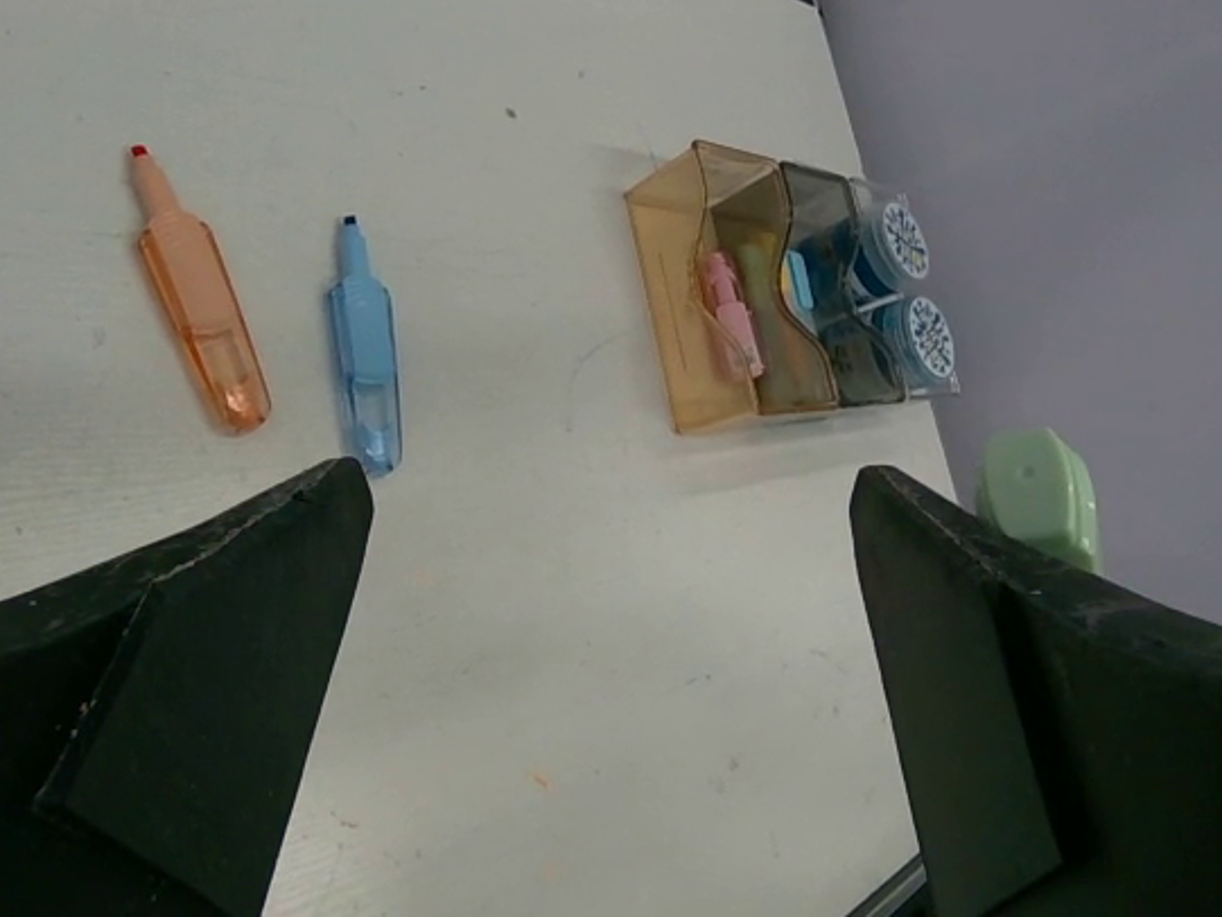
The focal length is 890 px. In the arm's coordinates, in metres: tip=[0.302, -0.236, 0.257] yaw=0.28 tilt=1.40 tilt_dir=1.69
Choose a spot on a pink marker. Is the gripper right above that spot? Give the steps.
Pink marker: at (723, 285)
Going straight down, the gripper lands at: (144, 644)
Offset right in the image ≈ 0.275 m
Offset up in the image ≈ 0.250 m
Image right, in the arm's axes = (cos(yaw), sin(yaw)) = (cos(0.28), sin(0.28)) = (0.961, 0.276)
Image up, in the arm's axes = (-sin(yaw), cos(yaw)) = (-0.276, 0.961)
Move = offset right × image right + offset up × image up = 0.275 × (0.961, 0.276) + 0.250 × (-0.276, 0.961) = (0.195, 0.316) m
Goal = tip + move = (0.302, -0.236) + (0.195, 0.316) = (0.497, 0.080) m
Distance to move = √(0.195² + 0.316²) = 0.371 m
Lined up (within 0.02 m)? 0.371 ≥ 0.02, so no
